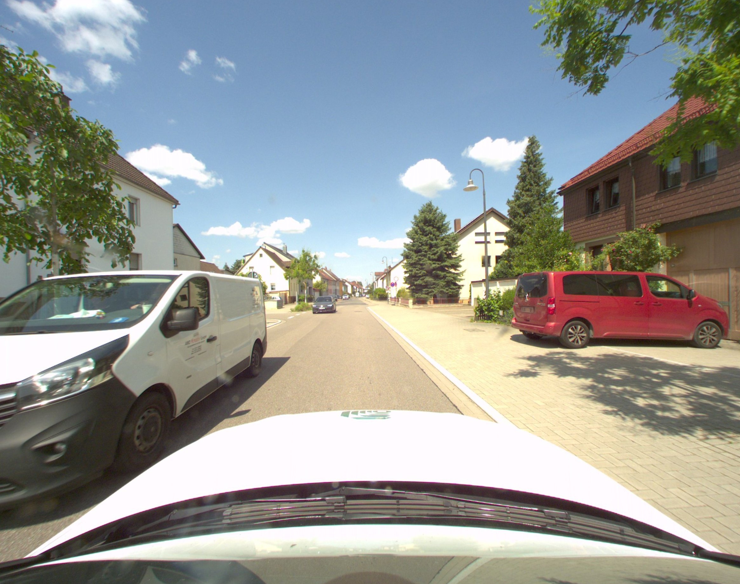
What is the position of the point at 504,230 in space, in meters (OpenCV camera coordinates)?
(15.87, -7.19, 37.02)

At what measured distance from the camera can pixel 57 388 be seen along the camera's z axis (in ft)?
8.24

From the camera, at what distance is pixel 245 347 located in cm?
524

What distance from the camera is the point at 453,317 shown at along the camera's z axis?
17794 mm

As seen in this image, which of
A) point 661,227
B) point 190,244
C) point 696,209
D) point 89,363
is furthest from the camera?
point 190,244

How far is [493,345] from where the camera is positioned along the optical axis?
27.8 ft

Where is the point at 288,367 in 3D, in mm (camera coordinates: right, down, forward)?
(-1762, 1585, 6547)

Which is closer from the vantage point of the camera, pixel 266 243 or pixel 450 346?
pixel 450 346

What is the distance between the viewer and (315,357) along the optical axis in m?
7.47

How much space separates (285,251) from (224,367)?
65.6 metres

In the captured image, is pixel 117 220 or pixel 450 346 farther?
pixel 450 346

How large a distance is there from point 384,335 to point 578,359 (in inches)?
252

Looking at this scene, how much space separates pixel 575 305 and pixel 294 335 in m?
9.24

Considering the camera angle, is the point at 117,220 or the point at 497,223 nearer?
the point at 117,220

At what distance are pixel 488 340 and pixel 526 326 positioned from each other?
4.27ft

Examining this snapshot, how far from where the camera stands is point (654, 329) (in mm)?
7626

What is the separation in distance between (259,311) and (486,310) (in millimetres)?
10773

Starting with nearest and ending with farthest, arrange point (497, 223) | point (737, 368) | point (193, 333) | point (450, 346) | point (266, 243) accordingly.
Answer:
point (193, 333) < point (737, 368) < point (450, 346) < point (497, 223) < point (266, 243)

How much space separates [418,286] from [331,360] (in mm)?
25465

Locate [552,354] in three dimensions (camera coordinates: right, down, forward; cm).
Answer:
(404, 137, 697)

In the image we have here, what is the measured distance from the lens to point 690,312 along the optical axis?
25.3 ft

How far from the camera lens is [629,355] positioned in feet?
21.6

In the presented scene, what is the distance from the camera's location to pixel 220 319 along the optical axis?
173 inches
